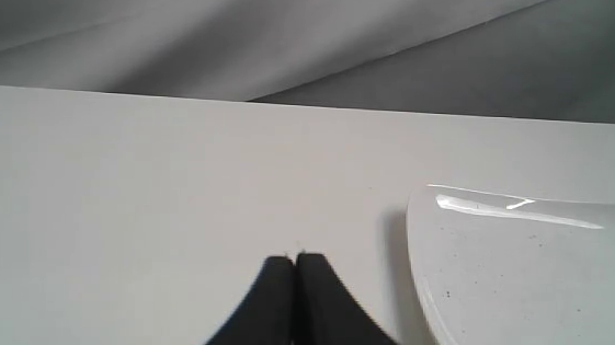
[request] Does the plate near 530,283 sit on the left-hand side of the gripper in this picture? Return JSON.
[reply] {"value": false}
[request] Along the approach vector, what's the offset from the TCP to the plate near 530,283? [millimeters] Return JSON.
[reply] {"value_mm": 257}
